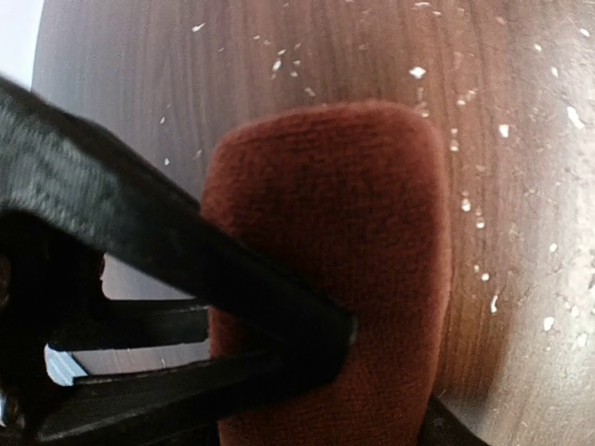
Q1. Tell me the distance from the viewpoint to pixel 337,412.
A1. 6.0 cm

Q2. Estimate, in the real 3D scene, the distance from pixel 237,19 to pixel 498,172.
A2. 11.2 cm

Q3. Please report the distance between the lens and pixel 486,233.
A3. 7.6 cm

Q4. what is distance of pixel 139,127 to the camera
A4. 15.1 cm

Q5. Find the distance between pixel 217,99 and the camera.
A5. 11.7 cm

